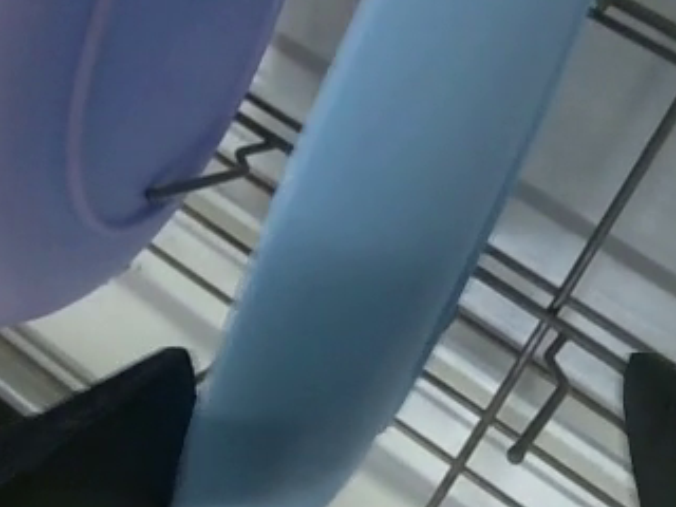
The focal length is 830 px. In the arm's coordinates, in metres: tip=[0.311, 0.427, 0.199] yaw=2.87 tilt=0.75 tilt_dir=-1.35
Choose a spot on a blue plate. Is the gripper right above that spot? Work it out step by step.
Blue plate: pixel (455, 47)
Spot straight below the gripper: (406, 368)
Error right in the picture ≈ 0.016 m
Error up in the picture ≈ 0.055 m
Picture right, in the arm's axes = (cos(yaw), sin(yaw)) = (cos(2.87), sin(2.87)) = (-0.963, 0.268)
Picture up, in the arm's axes = (-sin(yaw), cos(yaw)) = (-0.268, -0.963)
Move = error right * picture right + error up * picture up = 0.016 * (-0.963, 0.268) + 0.055 * (-0.268, -0.963) = (-0.030, -0.049) m
Target = tip + move = (0.311, 0.427) + (-0.030, -0.049) = (0.281, 0.378) m
Distance to move = sqrt((-0.030)^2 + (-0.049)^2) = 0.057 m
Lined up (within 0.02 m)? 0.057 >= 0.02, so no
